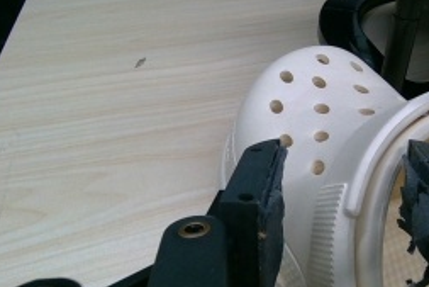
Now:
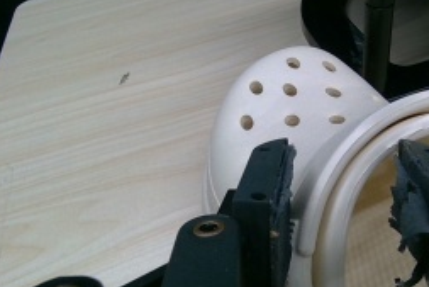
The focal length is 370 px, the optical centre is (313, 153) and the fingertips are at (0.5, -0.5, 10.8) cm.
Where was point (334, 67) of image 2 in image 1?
[361, 68]
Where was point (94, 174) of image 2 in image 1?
[104, 148]
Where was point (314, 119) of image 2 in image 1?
[344, 110]
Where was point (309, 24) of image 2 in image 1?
[326, 35]
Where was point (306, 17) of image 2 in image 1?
[323, 28]
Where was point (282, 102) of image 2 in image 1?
[312, 92]
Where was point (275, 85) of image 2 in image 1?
[305, 77]
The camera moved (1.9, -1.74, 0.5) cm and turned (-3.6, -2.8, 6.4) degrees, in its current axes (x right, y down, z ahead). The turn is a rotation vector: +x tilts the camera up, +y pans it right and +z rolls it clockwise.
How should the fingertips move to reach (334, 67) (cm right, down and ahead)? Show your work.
Same point in image 1: (361, 68)
Lens distortion: small
Without the rotation = (361, 68) rotated by (3.6, 2.8, -6.4) degrees = (369, 36)
Parallax in x = 369 - 334 = 35 px
Pixels from centre = 369 - 313 = 56 px
Depth = (focal length * move right - pixels from centre * move ahead) / parallax = (370 * 1.9 - 56 * 0.5) / 35 = (703 - 28) / 35 = 675 / 35 = 19.3 cm
Right of the camera = (x - centre x) * depth / focal length = (334 - 313) * 19.3 / 370 = 1.1 cm
Down from the camera = (y - centre y) * depth / focal length = (67 - 153) * 19.3 / 370 = -4.5 cm
Offset = (right, down, depth) - fingertips = (1.1, -4.5, 19.3) - (0.5, -0.5, 10.8) = (0.6, -4.0, 8.5) cm
If I closed now, would that point be between the fingertips? no
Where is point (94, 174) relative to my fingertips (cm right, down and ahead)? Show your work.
Same point in image 1: (104, 148)
Lens distortion: small
Without the rotation = (104, 148) rotated by (3.6, 2.8, -6.4) degrees = (126, 147)
Parallax in x = 126 - 94 = 32 px
Pixels from centre = 126 - 313 = -187 px
Depth = (focal length * move right - pixels from centre * move ahead) / parallax = (370 * 1.9 - (-187) * 0.5) / 32 = (703 - (-93.5)) / 32 = 796.5 / 32 = 24.9 cm
Right of the camera ≈ -15.0 cm
Down from the camera ≈ 1.4 cm
Offset = (right, down, depth) - fingertips = (-15.0, 1.4, 24.9) - (0.5, -0.5, 10.8) = (-15.5, 1.9, 14.1) cm
If I closed now, would that point be between the fingertips? no
